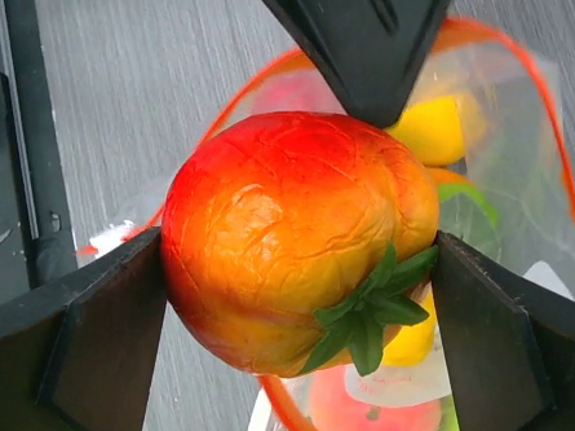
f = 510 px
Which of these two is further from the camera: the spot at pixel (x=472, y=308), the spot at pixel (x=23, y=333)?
That would be the spot at pixel (x=472, y=308).
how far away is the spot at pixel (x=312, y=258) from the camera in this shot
I'd say 11 centimetres.
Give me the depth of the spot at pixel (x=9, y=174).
Its depth is about 42 centimetres.
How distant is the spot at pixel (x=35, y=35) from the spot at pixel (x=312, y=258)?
The distance is about 42 centimetres.
